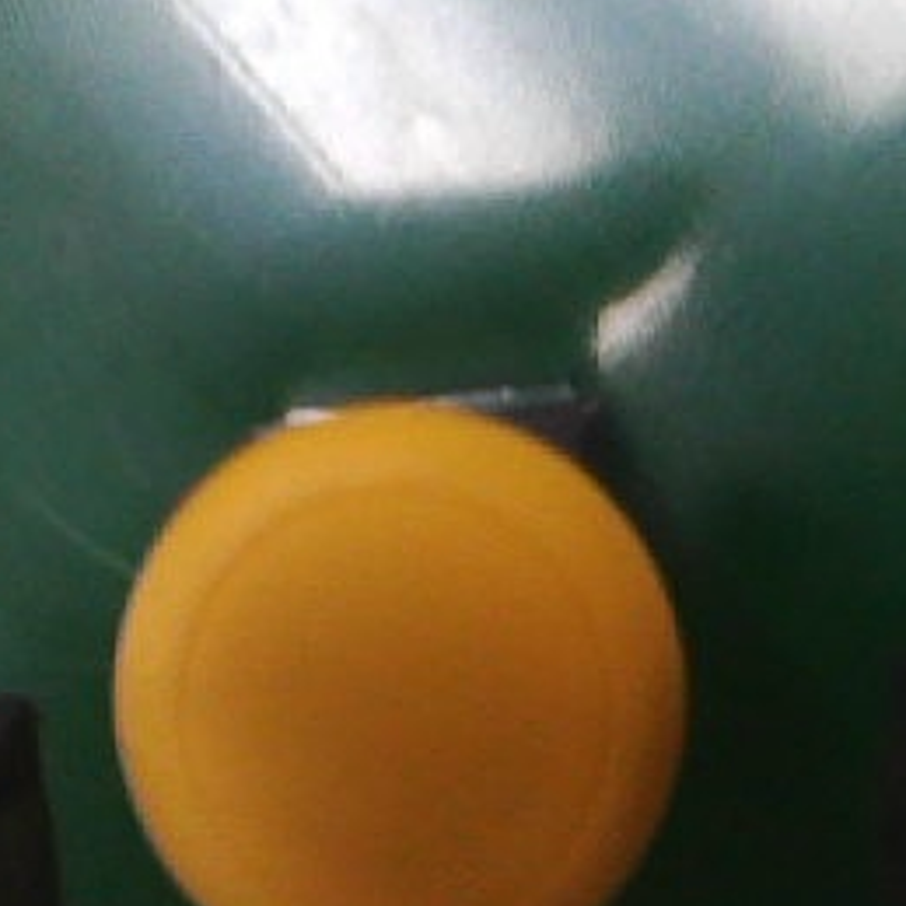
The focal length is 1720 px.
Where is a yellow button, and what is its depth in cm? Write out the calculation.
Location: (400, 655)
Endpoints: (117, 699), (683, 699)
Span in the image = 683 - 117 = 566 px
Real span ~ 4.0 cm
Distance = focal length * real span / span in the image = 1720 * 4.0 / 566 = 12.2 cm
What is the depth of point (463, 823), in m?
0.117
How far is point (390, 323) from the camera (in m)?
0.190
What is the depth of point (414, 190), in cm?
18.9
